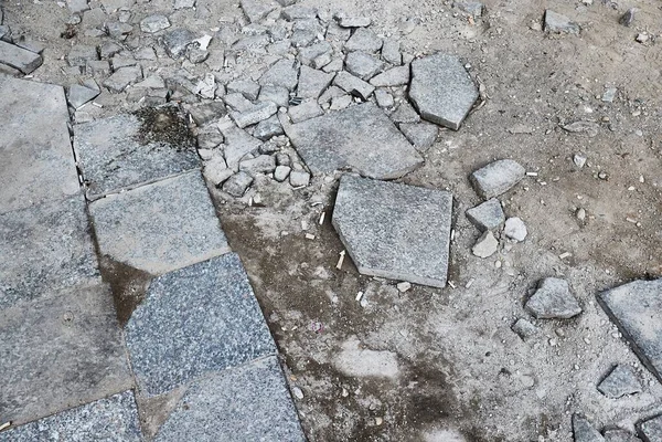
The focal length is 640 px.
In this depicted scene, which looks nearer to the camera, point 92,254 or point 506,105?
point 92,254

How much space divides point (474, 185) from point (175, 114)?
196 centimetres

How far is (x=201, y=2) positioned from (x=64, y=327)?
9.54 ft

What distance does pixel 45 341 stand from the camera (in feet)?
10.2

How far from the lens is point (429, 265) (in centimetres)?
336

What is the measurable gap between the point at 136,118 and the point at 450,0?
258 cm

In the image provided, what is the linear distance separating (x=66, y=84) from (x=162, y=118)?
83 cm

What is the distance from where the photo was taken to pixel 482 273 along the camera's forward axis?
11.2 feet

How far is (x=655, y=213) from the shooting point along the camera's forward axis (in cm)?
366

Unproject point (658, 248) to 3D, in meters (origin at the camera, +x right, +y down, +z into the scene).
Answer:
(1.81, 0.15, 3.51)

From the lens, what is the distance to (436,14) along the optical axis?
486 cm

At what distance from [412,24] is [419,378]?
2824 mm

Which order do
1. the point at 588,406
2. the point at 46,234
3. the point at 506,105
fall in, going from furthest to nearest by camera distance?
the point at 506,105 > the point at 46,234 > the point at 588,406

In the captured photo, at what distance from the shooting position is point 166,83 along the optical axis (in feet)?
14.4

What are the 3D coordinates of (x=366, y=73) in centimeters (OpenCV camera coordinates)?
(25, -102, 439)

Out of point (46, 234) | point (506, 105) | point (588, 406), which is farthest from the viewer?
point (506, 105)

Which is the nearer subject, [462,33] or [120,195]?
[120,195]

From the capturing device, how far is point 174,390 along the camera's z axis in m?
2.96

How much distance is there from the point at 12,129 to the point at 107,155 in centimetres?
73

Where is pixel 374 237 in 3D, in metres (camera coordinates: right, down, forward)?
(0.24, 0.09, 3.45)

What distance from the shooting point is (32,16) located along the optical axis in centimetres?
487

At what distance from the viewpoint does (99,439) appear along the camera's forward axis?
9.24ft

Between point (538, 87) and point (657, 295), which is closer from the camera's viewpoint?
point (657, 295)
